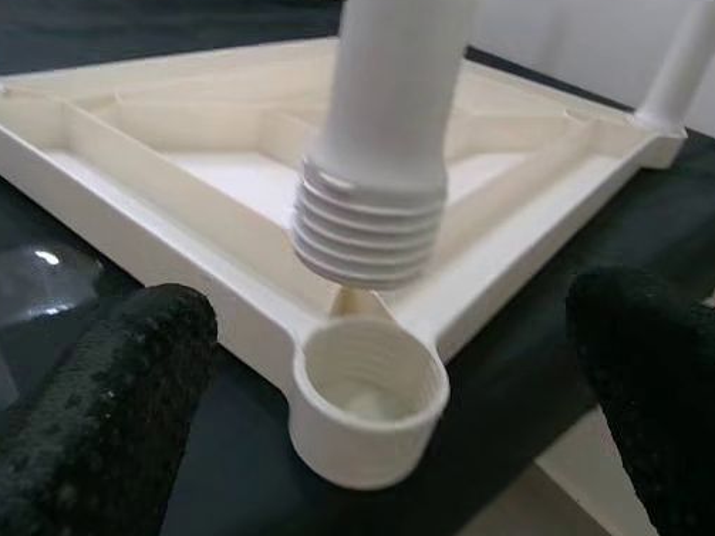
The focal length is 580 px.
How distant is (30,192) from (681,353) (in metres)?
0.32

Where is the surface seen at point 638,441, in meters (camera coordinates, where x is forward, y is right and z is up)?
(0.082, 0.039, -0.024)

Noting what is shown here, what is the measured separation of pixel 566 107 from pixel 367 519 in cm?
44.7

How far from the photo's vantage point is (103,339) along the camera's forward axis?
73 millimetres

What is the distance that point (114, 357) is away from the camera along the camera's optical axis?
0.230 feet

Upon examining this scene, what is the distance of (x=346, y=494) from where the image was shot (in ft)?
0.65

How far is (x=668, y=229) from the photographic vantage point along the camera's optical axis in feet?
1.39

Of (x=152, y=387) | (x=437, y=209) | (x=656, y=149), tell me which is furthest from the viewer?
(x=656, y=149)

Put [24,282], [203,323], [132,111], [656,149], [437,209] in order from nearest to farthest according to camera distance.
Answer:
[203,323], [437,209], [24,282], [132,111], [656,149]

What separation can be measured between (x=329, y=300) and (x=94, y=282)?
0.11 metres

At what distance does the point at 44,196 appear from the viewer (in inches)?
11.77

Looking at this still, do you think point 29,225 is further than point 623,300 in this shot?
Yes

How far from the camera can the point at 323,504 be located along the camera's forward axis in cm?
19.1

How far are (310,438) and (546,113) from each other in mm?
417

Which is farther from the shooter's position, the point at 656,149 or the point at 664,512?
the point at 656,149

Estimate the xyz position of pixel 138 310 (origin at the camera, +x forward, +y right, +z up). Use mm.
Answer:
(81, -31, -6)

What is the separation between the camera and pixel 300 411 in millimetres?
193

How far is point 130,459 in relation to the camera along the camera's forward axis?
0.07m

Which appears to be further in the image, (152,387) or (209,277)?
(209,277)

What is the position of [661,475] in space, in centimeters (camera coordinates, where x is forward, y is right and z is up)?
(7.7, 3.9, -2.7)

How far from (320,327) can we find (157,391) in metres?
0.13

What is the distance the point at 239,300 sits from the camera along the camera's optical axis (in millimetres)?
216

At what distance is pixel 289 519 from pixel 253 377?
0.06 m
